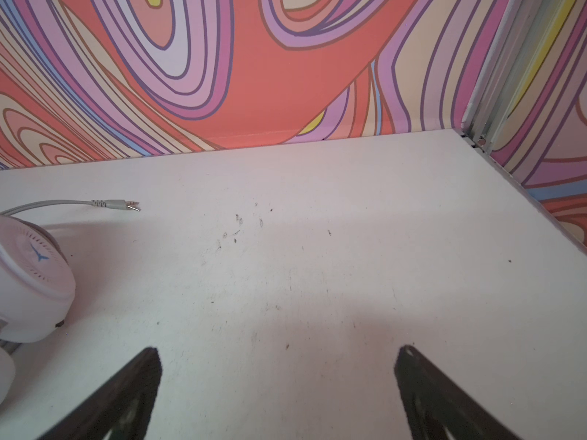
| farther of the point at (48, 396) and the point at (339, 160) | The point at (339, 160) |
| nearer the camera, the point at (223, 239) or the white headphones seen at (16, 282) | The white headphones seen at (16, 282) |
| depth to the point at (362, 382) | 16.2 centimetres |
